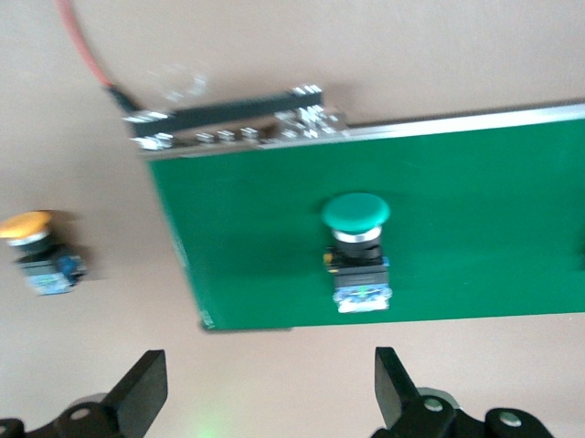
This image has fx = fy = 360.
Would a block dropped immediately to the image-left of the yellow-capped button at (23, 225) crowd the space between the yellow-capped button at (23, 225) and the green button at (352, 213)? Format: JSON
=> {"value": "no"}
Suppose the frame gets spun around a half turn. Would the green button at (352, 213) then be to the left or right of the yellow-capped button at (23, 225)? Format: JSON
=> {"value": "left"}
